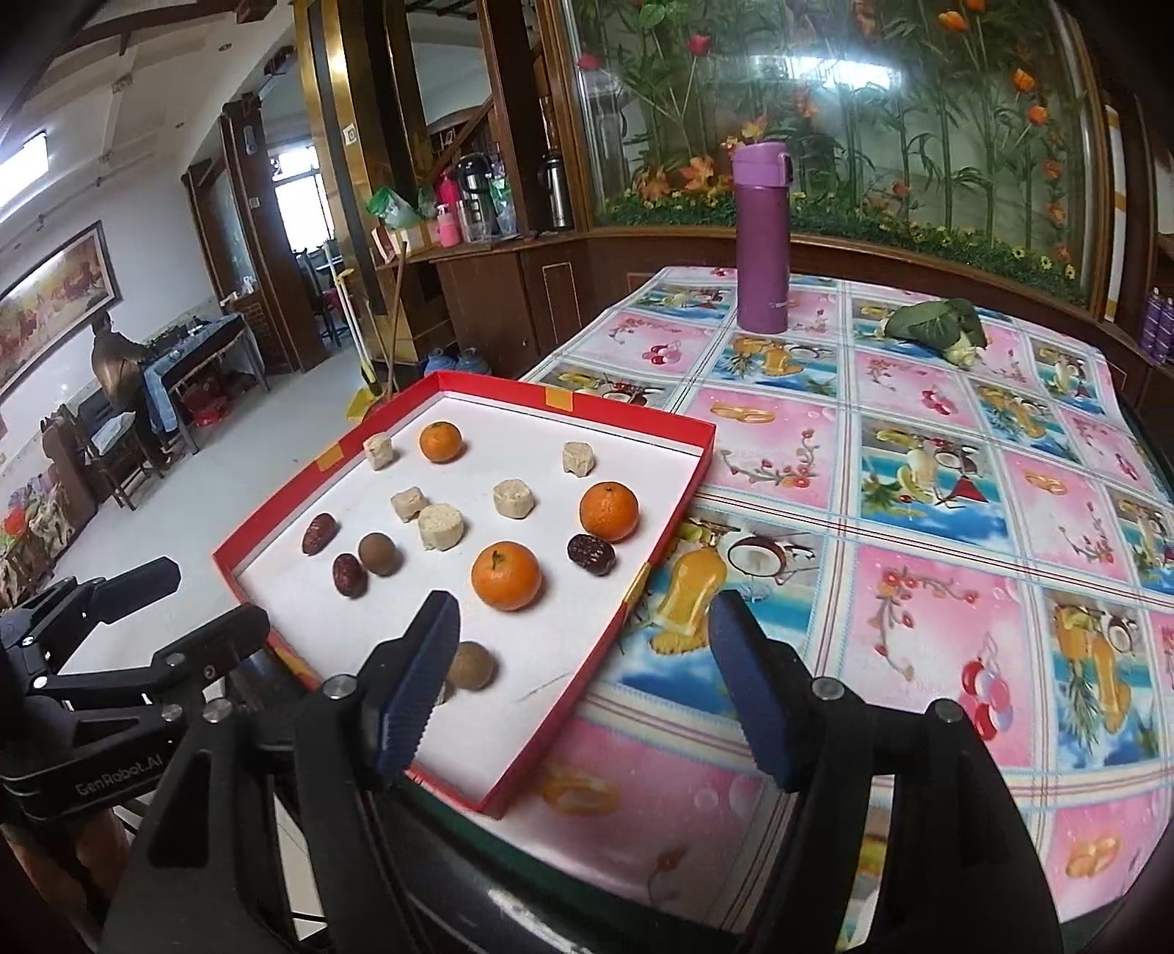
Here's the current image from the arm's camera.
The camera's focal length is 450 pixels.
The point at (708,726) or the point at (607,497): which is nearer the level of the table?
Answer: the point at (708,726)
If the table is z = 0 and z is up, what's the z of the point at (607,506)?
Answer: 3.0 centimetres
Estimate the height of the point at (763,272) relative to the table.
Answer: 7.3 centimetres
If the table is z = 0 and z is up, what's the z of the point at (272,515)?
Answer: 3.0 centimetres
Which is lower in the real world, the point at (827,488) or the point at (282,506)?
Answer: the point at (827,488)
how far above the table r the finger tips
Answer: 8.4 centimetres
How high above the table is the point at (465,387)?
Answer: 2.7 centimetres
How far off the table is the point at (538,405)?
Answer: 2.0 centimetres
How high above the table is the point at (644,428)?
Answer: 1.6 centimetres
